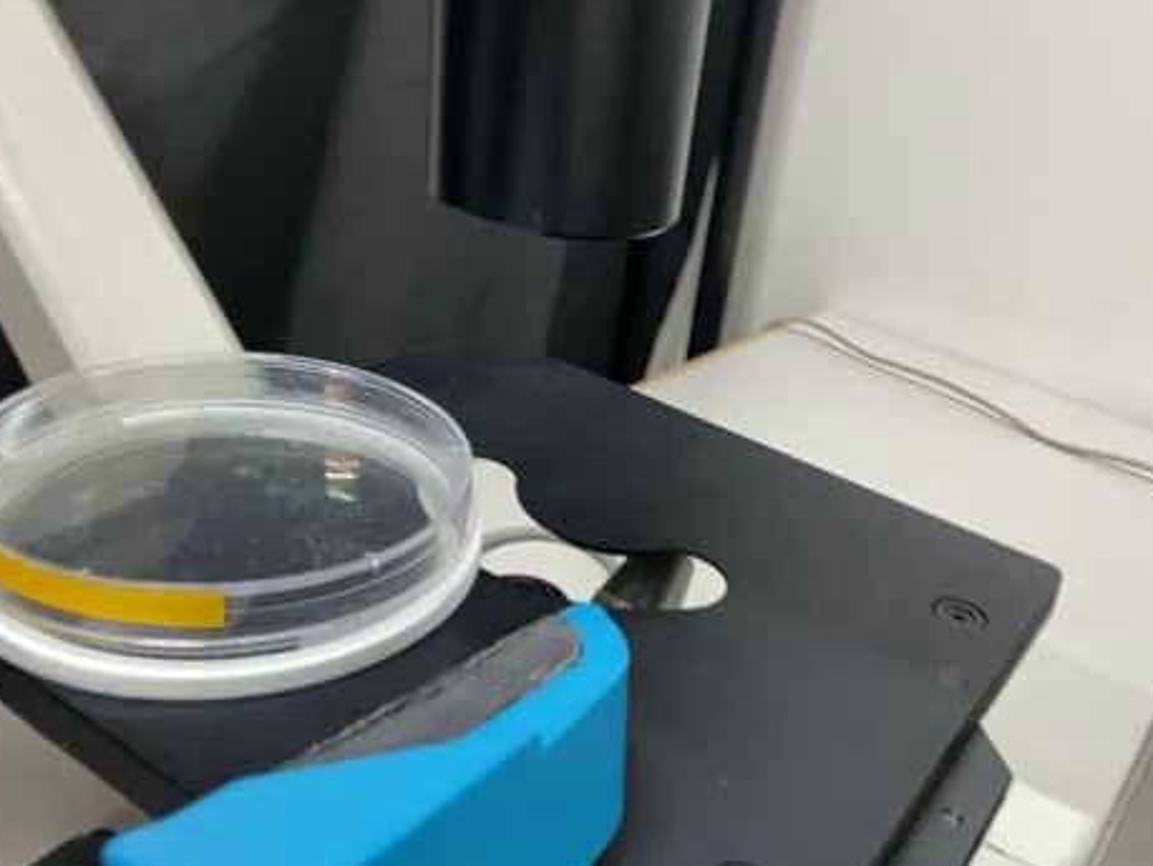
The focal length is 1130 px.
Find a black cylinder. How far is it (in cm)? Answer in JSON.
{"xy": [572, 16], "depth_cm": 18.0}
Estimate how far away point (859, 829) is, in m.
0.190
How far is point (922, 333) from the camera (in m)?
0.934
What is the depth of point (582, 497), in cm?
27.8
